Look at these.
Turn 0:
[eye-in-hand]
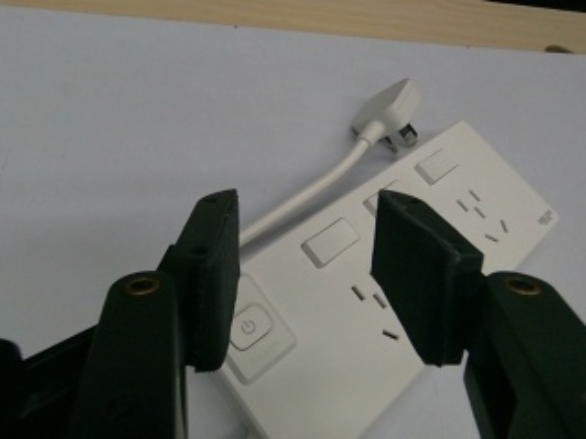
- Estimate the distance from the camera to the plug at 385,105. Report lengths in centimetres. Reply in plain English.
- The distance between the lens and the plug at 385,105 is 23.5 cm.
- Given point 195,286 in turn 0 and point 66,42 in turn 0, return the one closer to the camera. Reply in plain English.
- Of point 195,286 in turn 0 and point 66,42 in turn 0, the camera is closer to point 195,286 in turn 0.
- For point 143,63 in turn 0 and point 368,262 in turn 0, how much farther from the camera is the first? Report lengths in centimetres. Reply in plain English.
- Relative to point 368,262 in turn 0, point 143,63 in turn 0 is further back by 4.9 cm.
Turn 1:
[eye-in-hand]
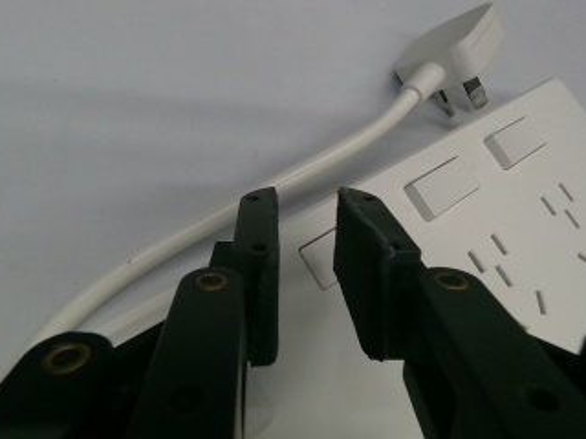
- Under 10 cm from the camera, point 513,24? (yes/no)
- no
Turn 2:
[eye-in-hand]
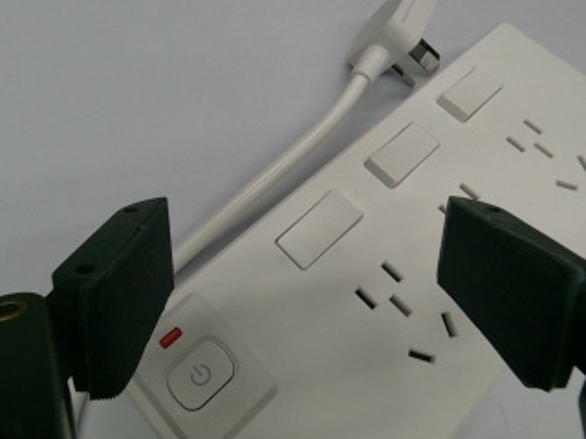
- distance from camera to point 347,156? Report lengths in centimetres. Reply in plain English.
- Point 347,156 is at a depth of 14.5 cm.
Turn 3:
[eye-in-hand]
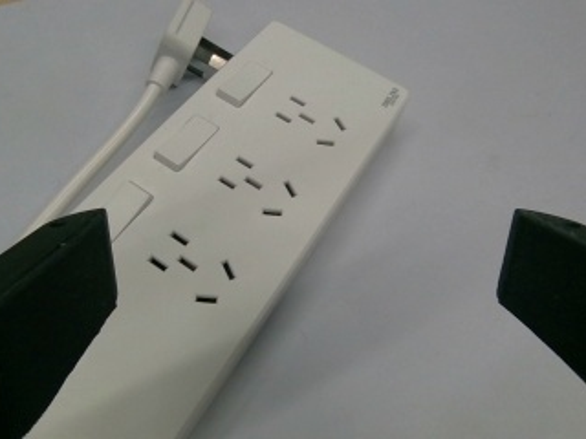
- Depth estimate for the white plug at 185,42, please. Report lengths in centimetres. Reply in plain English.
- Along the camera's viewing axis, the white plug at 185,42 is 18.7 cm out.
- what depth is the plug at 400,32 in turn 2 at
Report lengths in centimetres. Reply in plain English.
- Judging by eye, the plug at 400,32 in turn 2 is 16.1 cm from the camera.
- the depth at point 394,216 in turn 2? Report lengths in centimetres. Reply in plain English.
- The photo places point 394,216 in turn 2 at a depth of 13.7 cm.
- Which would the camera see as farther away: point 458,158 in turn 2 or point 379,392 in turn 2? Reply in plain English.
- Comparing how far point 458,158 in turn 2 and point 379,392 in turn 2 are from the camera, the farther is point 458,158 in turn 2.
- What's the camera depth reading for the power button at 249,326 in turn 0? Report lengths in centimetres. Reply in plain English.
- In camera coordinates, the power button at 249,326 in turn 0 has a depth of 16.3 cm.
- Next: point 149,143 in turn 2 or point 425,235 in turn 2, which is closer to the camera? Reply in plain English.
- The nearer to the camera, of point 149,143 in turn 2 and point 425,235 in turn 2, is point 425,235 in turn 2.
